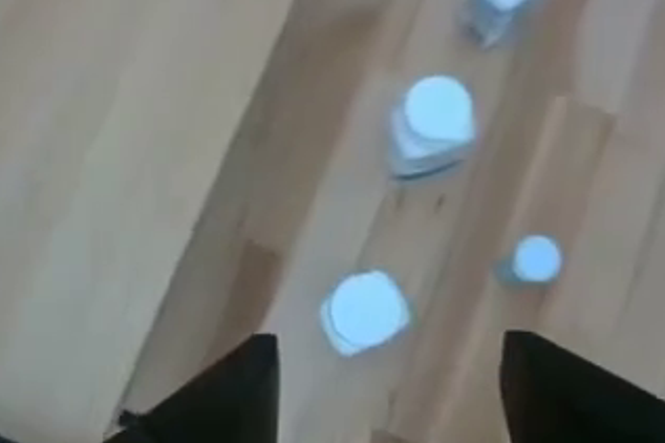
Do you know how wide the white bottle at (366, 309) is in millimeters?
48 millimetres
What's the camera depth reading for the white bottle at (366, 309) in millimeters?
372 millimetres
